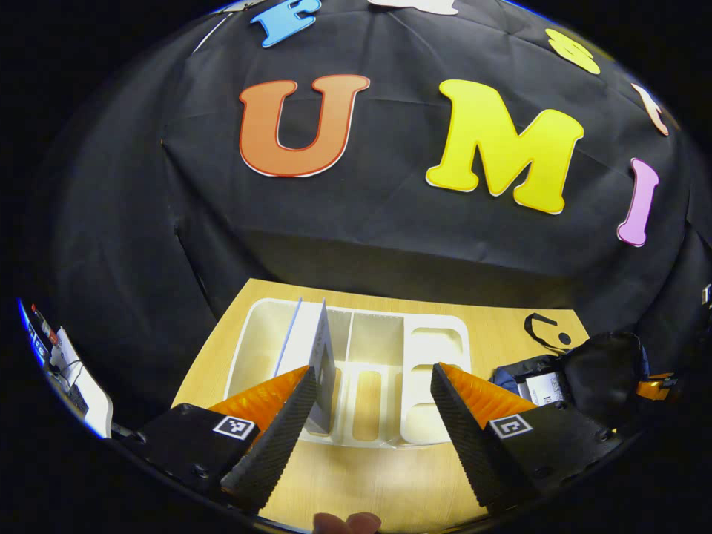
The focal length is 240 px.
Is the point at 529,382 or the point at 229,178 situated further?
the point at 229,178

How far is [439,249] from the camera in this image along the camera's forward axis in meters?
0.500

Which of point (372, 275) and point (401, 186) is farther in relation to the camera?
point (372, 275)

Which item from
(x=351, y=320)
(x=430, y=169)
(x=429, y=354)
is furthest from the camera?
(x=430, y=169)

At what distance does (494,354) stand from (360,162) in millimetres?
575

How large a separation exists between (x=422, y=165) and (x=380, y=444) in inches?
22.75

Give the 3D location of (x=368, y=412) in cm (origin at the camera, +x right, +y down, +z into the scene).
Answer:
(1.4, 29.4, 34.5)

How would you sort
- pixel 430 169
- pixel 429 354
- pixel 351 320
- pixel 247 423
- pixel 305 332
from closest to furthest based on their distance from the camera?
pixel 247 423
pixel 305 332
pixel 429 354
pixel 351 320
pixel 430 169

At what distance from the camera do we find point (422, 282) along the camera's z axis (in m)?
0.569

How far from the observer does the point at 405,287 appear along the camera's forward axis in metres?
0.587

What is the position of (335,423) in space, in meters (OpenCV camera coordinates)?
(-0.044, 0.307, 0.324)

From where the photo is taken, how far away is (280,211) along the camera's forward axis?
0.491 meters

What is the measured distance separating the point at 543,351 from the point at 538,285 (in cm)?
21.5

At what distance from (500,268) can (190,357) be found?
1.066 metres

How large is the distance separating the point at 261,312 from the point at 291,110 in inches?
16.99

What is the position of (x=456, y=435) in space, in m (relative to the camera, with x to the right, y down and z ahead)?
(0.046, 0.093, 0.078)

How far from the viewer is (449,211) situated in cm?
44.7

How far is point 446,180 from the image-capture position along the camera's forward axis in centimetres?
40.9

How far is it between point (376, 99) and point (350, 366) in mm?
582

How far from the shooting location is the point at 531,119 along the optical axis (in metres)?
0.279

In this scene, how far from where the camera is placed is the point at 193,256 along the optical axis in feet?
1.933

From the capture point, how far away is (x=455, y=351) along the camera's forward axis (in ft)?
0.957

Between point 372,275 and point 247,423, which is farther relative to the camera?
point 372,275
